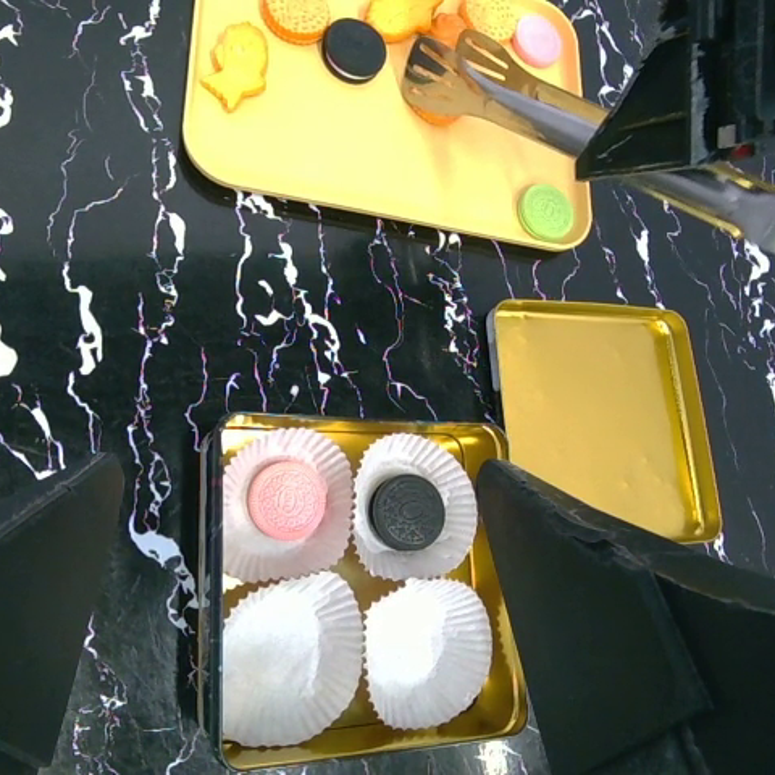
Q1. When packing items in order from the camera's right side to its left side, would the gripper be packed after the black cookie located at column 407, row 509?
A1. yes

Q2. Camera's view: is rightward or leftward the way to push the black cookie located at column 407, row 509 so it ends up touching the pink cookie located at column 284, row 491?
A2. leftward

